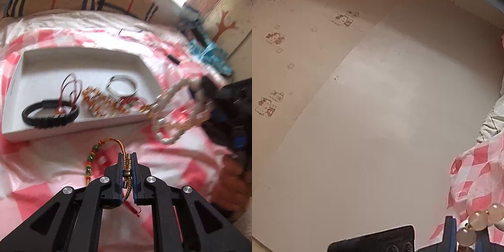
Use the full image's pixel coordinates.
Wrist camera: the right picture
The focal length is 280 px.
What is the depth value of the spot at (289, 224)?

84.3 cm

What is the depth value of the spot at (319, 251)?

80.5 cm

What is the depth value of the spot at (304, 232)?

83.0 cm

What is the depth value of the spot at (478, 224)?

10.8 cm

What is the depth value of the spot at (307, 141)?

97.2 cm

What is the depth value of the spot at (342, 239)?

81.9 cm

